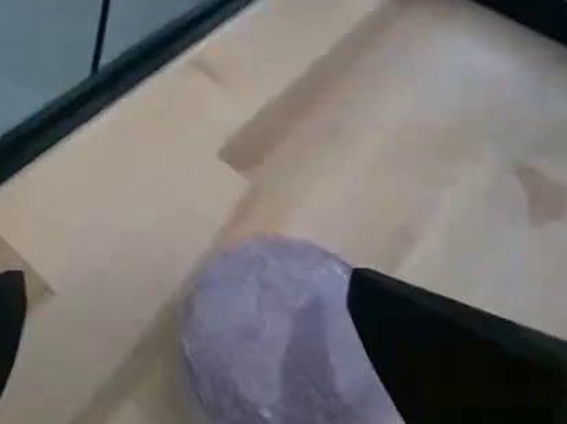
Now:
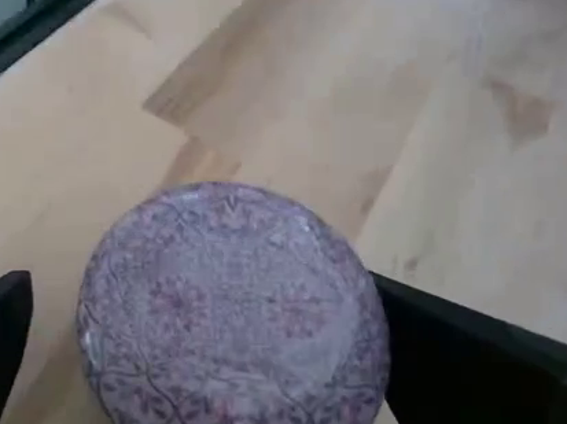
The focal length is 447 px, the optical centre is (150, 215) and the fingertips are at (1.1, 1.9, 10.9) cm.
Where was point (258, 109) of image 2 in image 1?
[312, 166]
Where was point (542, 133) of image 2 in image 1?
[561, 218]
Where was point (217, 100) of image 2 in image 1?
[278, 155]
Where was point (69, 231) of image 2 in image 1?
[154, 253]
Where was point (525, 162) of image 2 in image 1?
[540, 241]
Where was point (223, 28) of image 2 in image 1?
[290, 89]
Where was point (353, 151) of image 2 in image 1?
[389, 212]
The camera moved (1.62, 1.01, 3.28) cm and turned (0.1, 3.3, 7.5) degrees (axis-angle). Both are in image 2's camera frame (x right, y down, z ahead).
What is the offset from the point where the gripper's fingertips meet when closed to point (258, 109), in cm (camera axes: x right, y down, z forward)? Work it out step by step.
Same point in image 1: (312, 166)
Lens distortion: small
Corrected for the turn = (312, 166) rotated by (-0.1, -3.3, -7.5) degrees = (276, 149)
Shift in y = 149 - 109 = 40 px
Pixels from centre = 149 - 215 = -66 px
Depth = (focal length × move down - pixels from centre × move ahead) / shift = (447 × 1.01 - (-66) × 3.28) / 40 = (451.47 - (-216.48)) / 40 = 667.95 / 40 = 16.7 cm
Right of the camera = (x - centre x) × depth / focal length = (258 - 150) × 16.7 / 447 = 4.0 cm
Down from the camera = (y - centre y) × depth / focal length = (109 - 215) × 16.7 / 447 = -4.0 cm
From the fingertips = (right, down, depth) - fingertips = (4.0, -4.0, 16.7) - (1.1, 1.9, 10.9) = (2.9, -5.9, 5.8) cm
Between the fingers? no
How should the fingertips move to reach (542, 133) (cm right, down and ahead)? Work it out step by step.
Same point in image 1: (561, 218)
Lens distortion: small
Corrected for the turn = (561, 218) rotated by (-0.1, -3.3, -7.5) degrees = (513, 169)
Shift in y = 169 - 133 = 36 px
Pixels from centre = 169 - 215 = -46 px
Depth = (focal length × move down - pixels from centre × move ahead) / shift = (447 × 1.01 - (-46) × 3.28) / 36 = (451.47 - (-150.88)) / 36 = 602.35 / 36 = 16.7 cm
Right of the camera ≈ 14.9 cm
Down from the camera ≈ -3.1 cm
From the fingertips = (right, down, depth) - fingertips = (14.9, -3.1, 16.7) - (1.1, 1.9, 10.9) = (13.8, -5.0, 5.8) cm
Between the fingers? no
